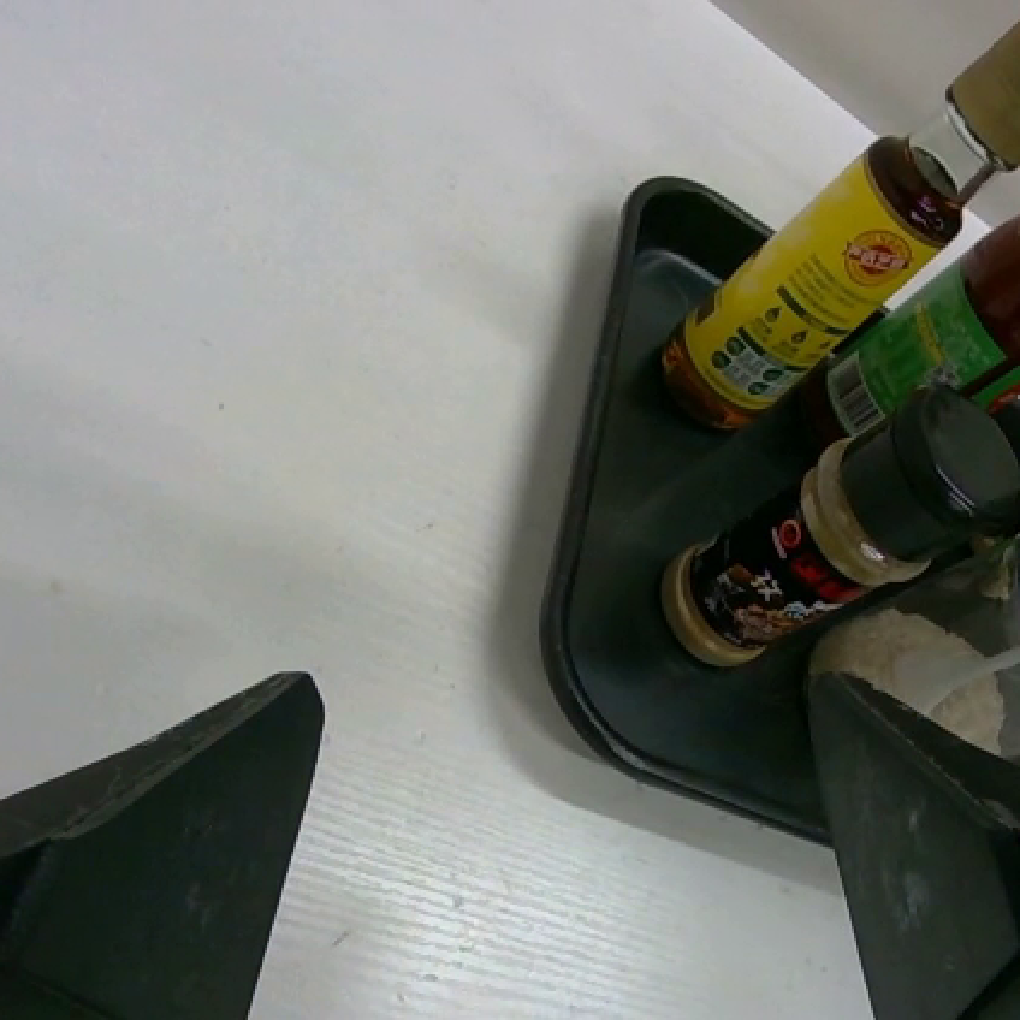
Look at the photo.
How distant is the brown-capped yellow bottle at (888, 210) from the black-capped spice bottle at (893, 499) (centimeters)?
About 9.5 centimeters

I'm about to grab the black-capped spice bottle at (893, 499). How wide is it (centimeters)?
About 3.3 centimeters

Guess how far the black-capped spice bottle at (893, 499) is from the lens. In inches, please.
About 8.8 inches

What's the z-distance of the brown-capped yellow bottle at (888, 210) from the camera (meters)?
About 0.263 meters

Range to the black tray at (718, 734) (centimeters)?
About 28.8 centimeters

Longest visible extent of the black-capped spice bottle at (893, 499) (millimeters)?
About 107 millimeters

